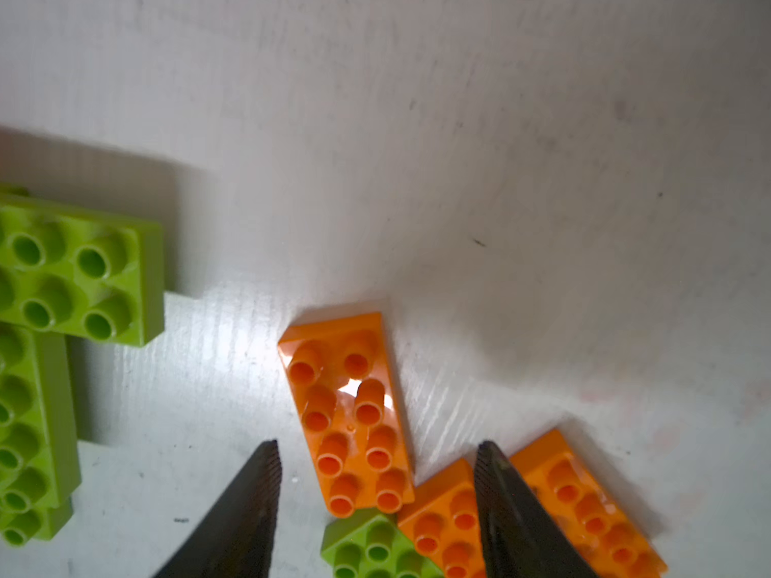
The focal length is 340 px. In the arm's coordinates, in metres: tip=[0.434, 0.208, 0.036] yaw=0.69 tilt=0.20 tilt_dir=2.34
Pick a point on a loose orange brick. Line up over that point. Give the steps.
Loose orange brick: pixel (347, 410)
Going straight down, the gripper lands at: (375, 431)
Offset right in the image ~ -0.008 m
Offset up in the image ~ 0.006 m
Image right, in the arm's axes = (cos(yaw), sin(yaw)) = (cos(0.69), sin(0.69)) = (0.771, 0.637)
Image up, in the arm's axes = (-sin(yaw), cos(yaw)) = (-0.637, 0.771)
Move = offset right * image right + offset up * image up = -0.008 * (0.771, 0.637) + 0.006 * (-0.637, 0.771) = (-0.010, 0.000) m
New position = tip + move = (0.434, 0.208) + (-0.010, 0.000) = (0.424, 0.208) m
Distance to move = sqrt((-0.010)**2 + 0.000**2) = 0.010 m
Lined up before moving (within 0.02 m)? 0.010 < 0.02, so yes
